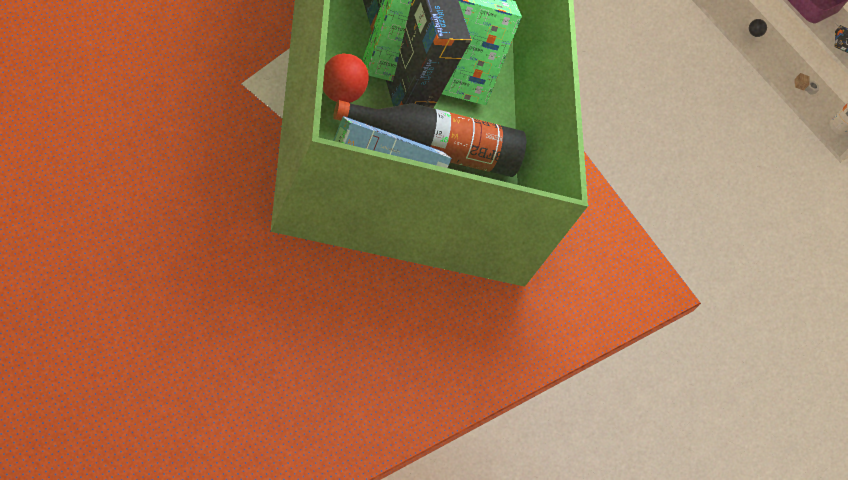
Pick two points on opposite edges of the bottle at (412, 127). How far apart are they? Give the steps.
Physical size ≈ 30.4 cm
Endpoints: (335, 108), (523, 155)
Size in pixels = √((523 − 335)² + (155 − 108)²) = 194 px
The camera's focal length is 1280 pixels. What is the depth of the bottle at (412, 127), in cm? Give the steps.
Distance from the camera = focal length × physical size / size in pixels = 1280 × 30.4 / 194 = 200.6 cm
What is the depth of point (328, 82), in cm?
196.1
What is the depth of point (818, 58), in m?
4.140
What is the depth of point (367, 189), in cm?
177.1
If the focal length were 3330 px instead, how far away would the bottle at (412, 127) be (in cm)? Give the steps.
Distance from the camera = focal length × physical size / size in pixels = 3330 × 30.4 / 194 = 521.8 cm
